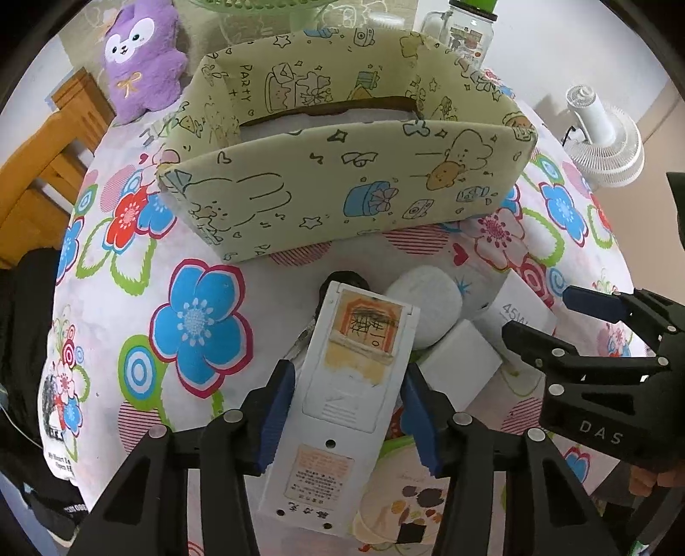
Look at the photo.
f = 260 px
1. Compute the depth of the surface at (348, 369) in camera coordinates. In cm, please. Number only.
10.7
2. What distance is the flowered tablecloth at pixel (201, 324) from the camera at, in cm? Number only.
15.8
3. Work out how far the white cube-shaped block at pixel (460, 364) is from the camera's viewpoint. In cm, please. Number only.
13.6
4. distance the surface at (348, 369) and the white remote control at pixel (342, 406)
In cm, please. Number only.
1.6
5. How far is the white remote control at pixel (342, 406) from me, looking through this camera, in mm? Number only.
102
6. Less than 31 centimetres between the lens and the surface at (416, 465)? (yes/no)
yes
